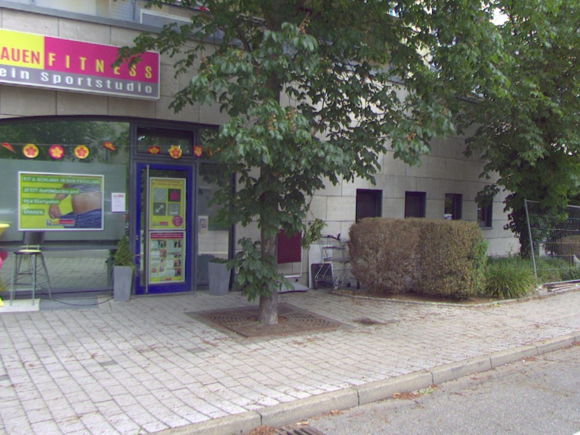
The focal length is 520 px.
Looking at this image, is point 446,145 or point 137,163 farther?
point 446,145

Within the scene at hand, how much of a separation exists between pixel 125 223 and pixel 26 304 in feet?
6.30

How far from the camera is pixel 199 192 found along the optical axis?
9.33m

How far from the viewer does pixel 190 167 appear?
9.23 metres

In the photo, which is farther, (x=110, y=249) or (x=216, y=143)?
(x=110, y=249)

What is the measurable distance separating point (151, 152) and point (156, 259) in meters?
1.76

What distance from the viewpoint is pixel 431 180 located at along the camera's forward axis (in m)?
12.5

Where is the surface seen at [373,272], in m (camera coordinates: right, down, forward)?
(1.50, 0.96, 9.29)

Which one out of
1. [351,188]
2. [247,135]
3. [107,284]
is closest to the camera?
[247,135]

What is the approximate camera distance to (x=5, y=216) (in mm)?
8061

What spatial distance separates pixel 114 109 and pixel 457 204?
886 centimetres

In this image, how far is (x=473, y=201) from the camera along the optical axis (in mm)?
13630

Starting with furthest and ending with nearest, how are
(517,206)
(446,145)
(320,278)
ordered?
(446,145)
(517,206)
(320,278)

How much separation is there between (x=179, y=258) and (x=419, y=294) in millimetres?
4419

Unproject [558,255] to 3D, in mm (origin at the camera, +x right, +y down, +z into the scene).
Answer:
(7372, 987, 13922)

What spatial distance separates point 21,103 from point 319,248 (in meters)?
5.73

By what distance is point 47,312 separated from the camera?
7253 millimetres

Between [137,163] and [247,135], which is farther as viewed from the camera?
[137,163]

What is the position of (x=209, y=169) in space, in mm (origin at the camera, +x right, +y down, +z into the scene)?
(-1442, -818, 9383)

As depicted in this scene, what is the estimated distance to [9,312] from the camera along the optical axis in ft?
23.5

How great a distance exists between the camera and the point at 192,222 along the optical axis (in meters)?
9.29

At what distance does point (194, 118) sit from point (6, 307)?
159 inches

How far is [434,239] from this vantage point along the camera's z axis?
360 inches
